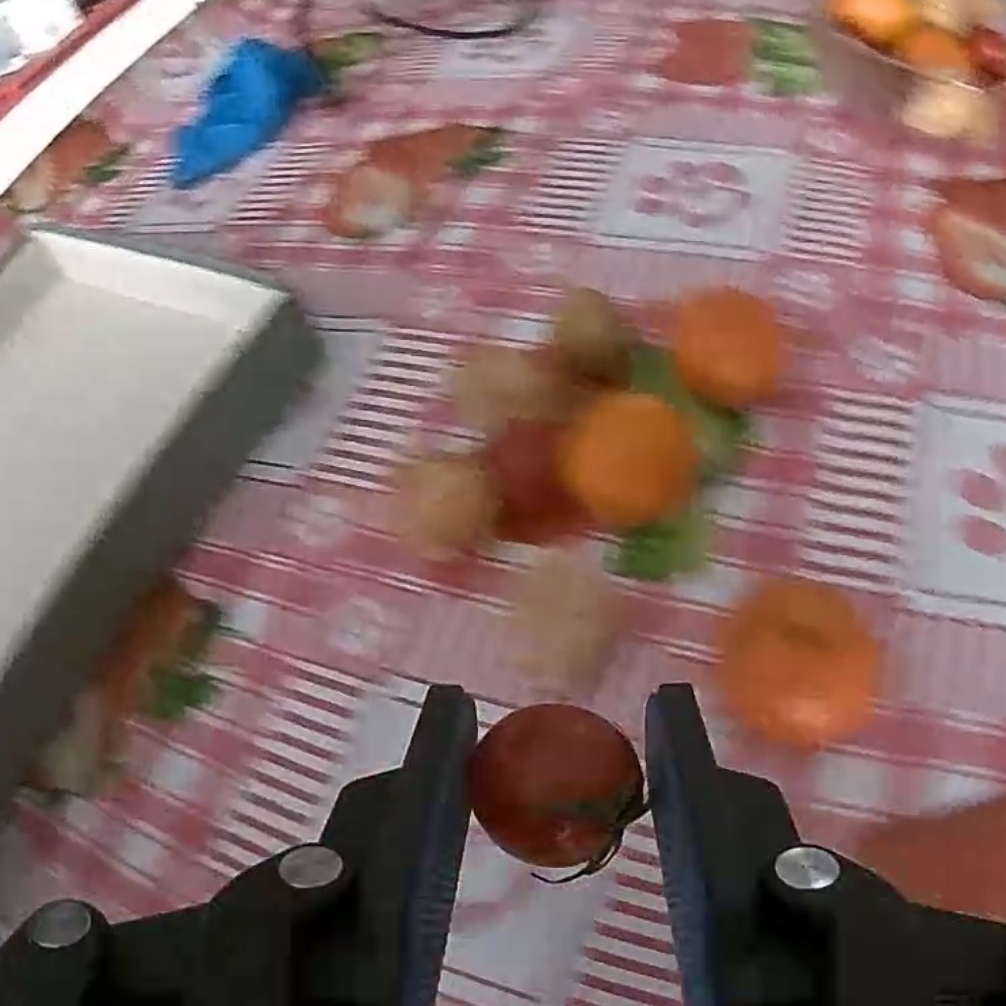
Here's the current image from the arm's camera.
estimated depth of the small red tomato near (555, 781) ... 4.1 in
